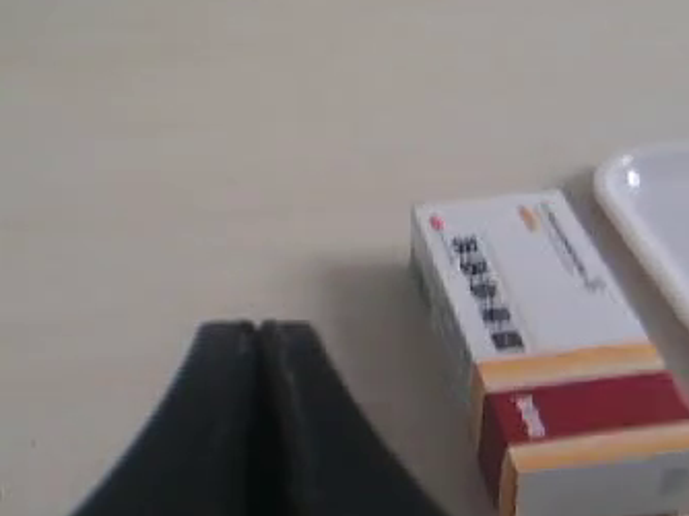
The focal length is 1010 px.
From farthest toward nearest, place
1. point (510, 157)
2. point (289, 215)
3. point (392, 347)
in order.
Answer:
point (510, 157), point (289, 215), point (392, 347)

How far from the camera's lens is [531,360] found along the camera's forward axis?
13.31 inches

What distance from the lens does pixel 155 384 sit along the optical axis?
36.9 centimetres

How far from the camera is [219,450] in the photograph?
89 mm

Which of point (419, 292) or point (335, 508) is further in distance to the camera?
point (419, 292)

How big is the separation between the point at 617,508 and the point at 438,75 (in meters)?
0.27

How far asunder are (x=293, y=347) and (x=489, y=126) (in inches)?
15.76

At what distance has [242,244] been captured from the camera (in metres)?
0.43

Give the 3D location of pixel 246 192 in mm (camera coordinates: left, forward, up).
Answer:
(44, 455, 29)

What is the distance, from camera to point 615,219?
1.408 feet

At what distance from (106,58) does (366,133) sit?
16.2cm

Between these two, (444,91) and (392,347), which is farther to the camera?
(444,91)

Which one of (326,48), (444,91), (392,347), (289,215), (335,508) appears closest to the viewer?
(335,508)

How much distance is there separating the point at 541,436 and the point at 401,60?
28.0cm

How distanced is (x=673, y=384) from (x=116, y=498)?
0.28 meters

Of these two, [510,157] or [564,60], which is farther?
[564,60]

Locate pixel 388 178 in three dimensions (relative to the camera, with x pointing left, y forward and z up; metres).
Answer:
(-0.020, 0.464, 0.036)

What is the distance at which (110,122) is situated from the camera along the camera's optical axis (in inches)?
19.66

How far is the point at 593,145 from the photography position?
1.587 ft

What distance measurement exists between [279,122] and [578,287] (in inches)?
7.54

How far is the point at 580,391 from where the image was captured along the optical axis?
0.33 meters

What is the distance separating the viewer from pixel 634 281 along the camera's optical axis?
0.41 metres

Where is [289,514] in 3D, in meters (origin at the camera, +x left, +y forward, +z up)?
(0.004, 0.083, -0.020)
